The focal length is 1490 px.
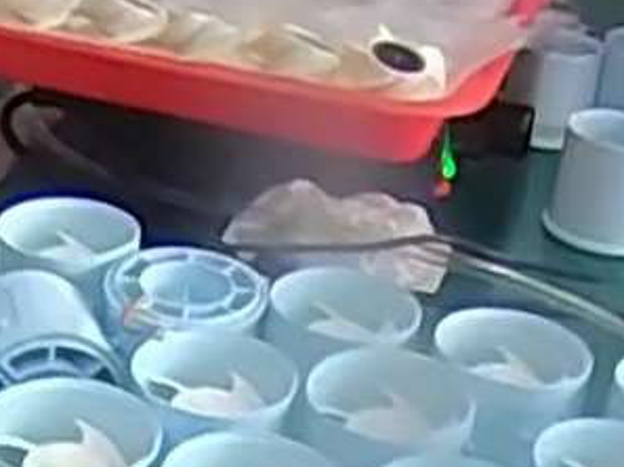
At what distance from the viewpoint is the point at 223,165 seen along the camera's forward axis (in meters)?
0.669

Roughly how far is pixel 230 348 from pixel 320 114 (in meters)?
0.130

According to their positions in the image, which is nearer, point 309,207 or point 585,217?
point 309,207

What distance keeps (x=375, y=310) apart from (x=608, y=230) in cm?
19.2

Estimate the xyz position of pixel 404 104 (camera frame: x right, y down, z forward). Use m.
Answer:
(0.034, -0.048, 0.557)

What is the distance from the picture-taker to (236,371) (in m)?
0.473

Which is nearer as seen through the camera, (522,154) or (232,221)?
(232,221)

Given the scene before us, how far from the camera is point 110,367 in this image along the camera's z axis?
460mm

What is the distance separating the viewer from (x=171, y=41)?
1.959 feet

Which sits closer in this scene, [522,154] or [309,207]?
[309,207]

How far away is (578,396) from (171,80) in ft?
0.675

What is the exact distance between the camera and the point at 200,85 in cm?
57.1

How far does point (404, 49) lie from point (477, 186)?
11.3 cm

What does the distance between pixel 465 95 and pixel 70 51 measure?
157 millimetres

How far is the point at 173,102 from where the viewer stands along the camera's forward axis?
59.1 centimetres

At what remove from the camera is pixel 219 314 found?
0.488 metres

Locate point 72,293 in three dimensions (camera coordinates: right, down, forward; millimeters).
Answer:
(-80, 20, 496)

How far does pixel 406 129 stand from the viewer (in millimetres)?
564

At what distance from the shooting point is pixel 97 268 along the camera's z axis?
514mm

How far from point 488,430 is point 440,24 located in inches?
9.95

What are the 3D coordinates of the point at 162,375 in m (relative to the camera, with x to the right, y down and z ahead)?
(-0.047, 0.045, 0.473)
